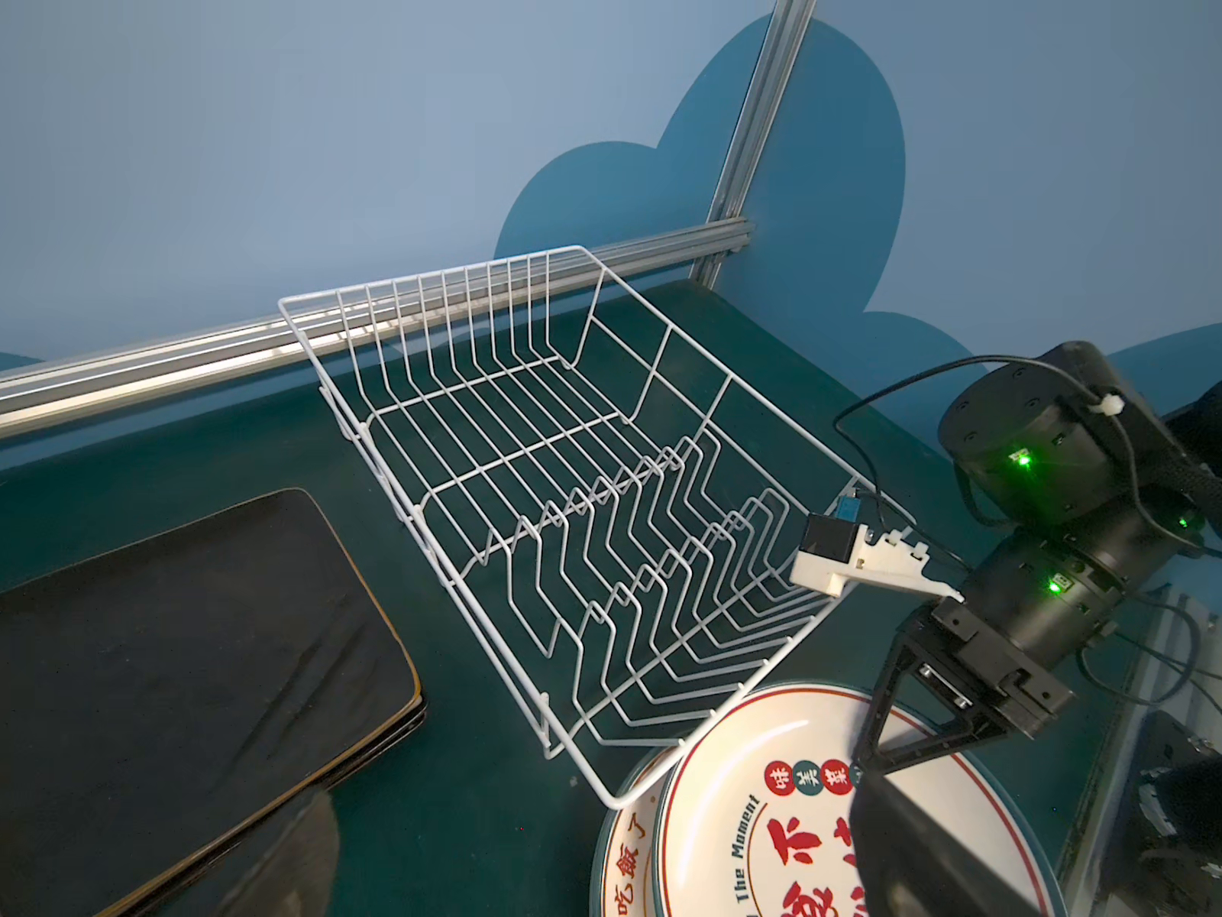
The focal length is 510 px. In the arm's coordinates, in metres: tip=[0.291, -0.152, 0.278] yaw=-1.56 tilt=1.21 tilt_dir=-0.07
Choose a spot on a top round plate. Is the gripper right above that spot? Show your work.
Top round plate: at (762, 787)
Where the gripper would land: below the image
Gap right in the image ~ 0.149 m
Gap up in the image ~ 0.055 m
Image right, in the arm's axes = (cos(yaw), sin(yaw)) = (cos(-1.56), sin(-1.56)) = (0.011, -1.000)
Image up, in the arm's axes = (-sin(yaw), cos(yaw)) = (1.000, 0.011)
Move = gap right * image right + gap up * image up = 0.149 * (0.011, -1.000) + 0.055 * (1.000, 0.011) = (0.057, -0.148) m
Goal = tip + move = (0.291, -0.152) + (0.057, -0.148) = (0.348, -0.300) m
Length of the move = sqrt(0.057**2 + (-0.148)**2) = 0.159 m
Lined up (within 0.02 m)? 0.159 >= 0.02, so no
